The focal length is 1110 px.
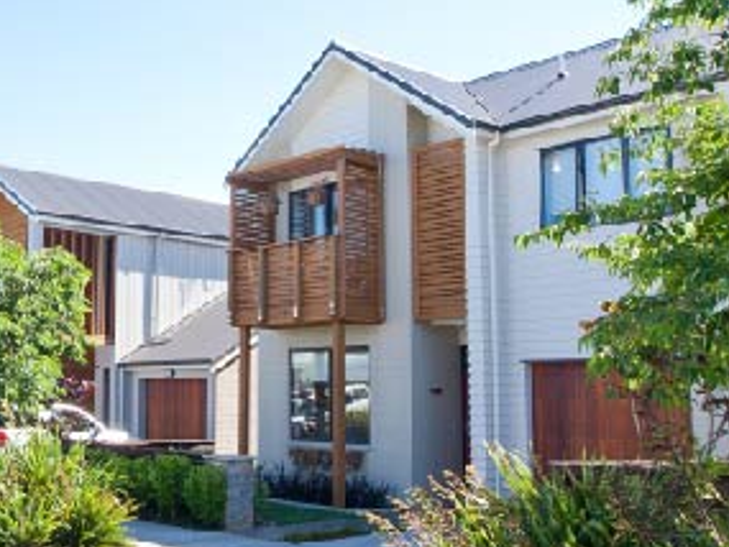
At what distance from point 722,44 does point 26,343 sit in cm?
1002

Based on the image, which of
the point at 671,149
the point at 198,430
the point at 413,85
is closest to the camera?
the point at 671,149

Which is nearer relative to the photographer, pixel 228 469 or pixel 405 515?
pixel 405 515

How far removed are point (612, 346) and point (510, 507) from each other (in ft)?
4.99

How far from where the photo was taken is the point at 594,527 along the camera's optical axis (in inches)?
315

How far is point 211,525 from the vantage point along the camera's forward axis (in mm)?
16145

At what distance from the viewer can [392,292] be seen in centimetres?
1934

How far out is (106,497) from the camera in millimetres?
13768

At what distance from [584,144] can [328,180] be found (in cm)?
458

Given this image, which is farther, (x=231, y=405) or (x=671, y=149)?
(x=231, y=405)

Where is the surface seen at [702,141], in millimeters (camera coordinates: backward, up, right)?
(-8630, 921, 2303)

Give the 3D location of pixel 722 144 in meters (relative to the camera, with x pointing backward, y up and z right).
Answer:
(-8.30, 0.86, 2.34)

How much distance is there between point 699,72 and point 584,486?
3195 mm

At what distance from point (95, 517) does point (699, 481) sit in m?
7.95

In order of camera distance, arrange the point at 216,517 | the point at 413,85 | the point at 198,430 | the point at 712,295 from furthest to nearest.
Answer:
the point at 198,430 > the point at 413,85 > the point at 216,517 > the point at 712,295

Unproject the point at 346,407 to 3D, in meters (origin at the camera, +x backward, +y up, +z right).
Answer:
(-19.68, -2.35, -0.39)

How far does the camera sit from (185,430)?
25076 millimetres

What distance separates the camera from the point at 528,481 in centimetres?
869

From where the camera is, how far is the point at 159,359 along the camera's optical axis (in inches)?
1001

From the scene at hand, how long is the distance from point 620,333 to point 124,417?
20.8 meters

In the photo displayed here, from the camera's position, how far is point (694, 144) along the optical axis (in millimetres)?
8711

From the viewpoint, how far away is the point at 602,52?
19934 millimetres

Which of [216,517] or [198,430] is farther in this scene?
[198,430]
